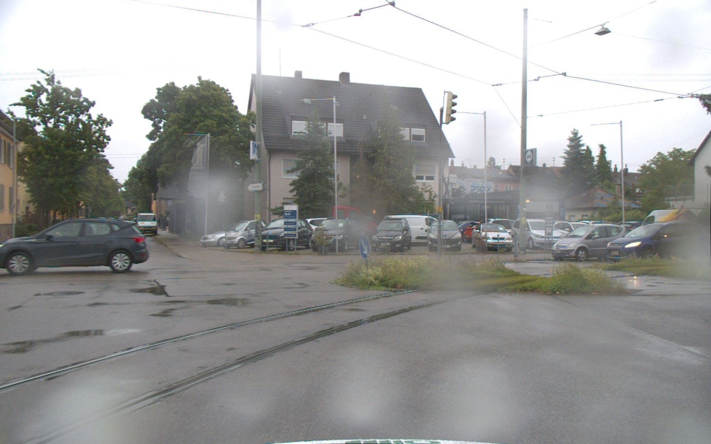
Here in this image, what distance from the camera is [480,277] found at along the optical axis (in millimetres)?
15171

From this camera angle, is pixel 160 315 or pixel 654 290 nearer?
pixel 160 315

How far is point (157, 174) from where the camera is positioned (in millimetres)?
51265

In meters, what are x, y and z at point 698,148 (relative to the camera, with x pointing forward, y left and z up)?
(50.50, -28.48, 5.60)

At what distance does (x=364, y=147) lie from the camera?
161 feet

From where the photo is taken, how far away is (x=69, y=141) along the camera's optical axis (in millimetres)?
47799

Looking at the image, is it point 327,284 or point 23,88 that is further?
point 23,88

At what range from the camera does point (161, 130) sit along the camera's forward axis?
47601mm

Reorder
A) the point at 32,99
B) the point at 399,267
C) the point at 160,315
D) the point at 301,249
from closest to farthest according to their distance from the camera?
the point at 160,315 < the point at 399,267 < the point at 301,249 < the point at 32,99

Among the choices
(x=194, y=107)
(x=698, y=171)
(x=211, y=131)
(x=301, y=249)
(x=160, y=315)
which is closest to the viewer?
(x=160, y=315)

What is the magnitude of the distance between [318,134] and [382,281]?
29908mm

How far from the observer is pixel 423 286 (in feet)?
44.0

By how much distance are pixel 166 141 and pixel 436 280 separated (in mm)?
37008

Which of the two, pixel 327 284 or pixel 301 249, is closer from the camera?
pixel 327 284

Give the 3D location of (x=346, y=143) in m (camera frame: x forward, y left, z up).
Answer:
(48.82, 1.17, 5.81)

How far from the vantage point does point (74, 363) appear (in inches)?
247

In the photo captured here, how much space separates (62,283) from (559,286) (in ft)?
37.3

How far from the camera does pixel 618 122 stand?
110 ft

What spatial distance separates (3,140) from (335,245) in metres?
21.8

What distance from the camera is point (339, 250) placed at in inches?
1167

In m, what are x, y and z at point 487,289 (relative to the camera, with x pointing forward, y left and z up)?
(13.26, -2.81, -1.49)

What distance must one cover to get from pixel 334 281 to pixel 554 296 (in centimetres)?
522

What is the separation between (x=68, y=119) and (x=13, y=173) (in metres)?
8.67
